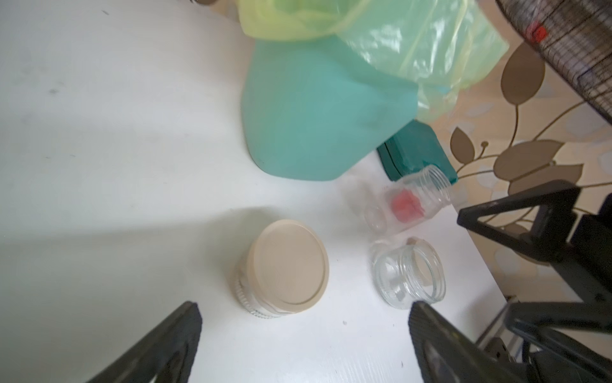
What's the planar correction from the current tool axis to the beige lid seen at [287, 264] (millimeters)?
16 to the left; 57 down
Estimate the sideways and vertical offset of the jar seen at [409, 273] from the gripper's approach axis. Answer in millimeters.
148 to the right; 148 down
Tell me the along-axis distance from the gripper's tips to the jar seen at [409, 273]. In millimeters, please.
160
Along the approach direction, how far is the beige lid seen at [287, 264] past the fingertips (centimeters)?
8.4
